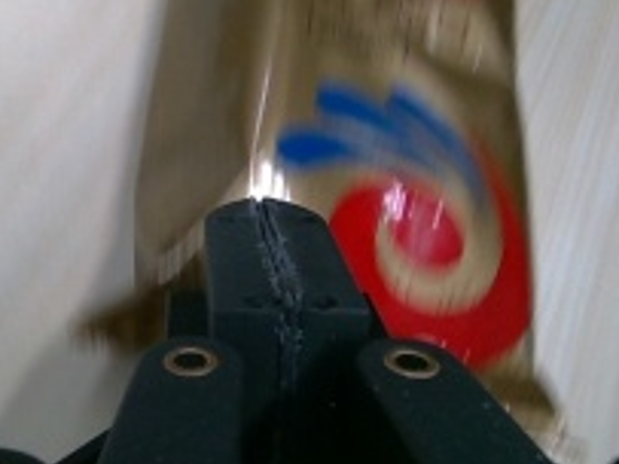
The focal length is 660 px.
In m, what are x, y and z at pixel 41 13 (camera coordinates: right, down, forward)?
(-0.069, -0.057, 0.161)

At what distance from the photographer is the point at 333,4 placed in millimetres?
136

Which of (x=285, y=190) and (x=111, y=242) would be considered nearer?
(x=285, y=190)

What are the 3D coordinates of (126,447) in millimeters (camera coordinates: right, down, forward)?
(-16, 19, 57)

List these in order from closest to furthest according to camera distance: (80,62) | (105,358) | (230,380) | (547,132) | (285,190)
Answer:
(230,380), (285,190), (105,358), (80,62), (547,132)

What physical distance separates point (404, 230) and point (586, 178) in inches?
3.56

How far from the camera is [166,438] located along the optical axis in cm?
5.8

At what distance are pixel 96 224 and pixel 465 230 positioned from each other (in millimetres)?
79

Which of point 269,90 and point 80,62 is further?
point 80,62

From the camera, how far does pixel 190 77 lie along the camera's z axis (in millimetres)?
141

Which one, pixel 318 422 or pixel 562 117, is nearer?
pixel 318 422

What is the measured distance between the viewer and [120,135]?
0.507 feet

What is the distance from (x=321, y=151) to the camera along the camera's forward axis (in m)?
0.12

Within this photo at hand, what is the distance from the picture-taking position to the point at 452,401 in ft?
0.22

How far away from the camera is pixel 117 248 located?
0.474 feet

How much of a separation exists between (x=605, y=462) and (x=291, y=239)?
106mm

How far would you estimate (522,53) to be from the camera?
196 mm

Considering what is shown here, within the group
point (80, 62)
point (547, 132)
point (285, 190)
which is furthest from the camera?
point (547, 132)

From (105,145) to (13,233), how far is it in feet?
0.10

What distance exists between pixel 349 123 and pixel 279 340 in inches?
2.20

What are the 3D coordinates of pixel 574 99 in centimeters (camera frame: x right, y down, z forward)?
(7.1, -3.6, 19.4)

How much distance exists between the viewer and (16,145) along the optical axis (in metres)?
0.15

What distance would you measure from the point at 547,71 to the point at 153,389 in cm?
16.5
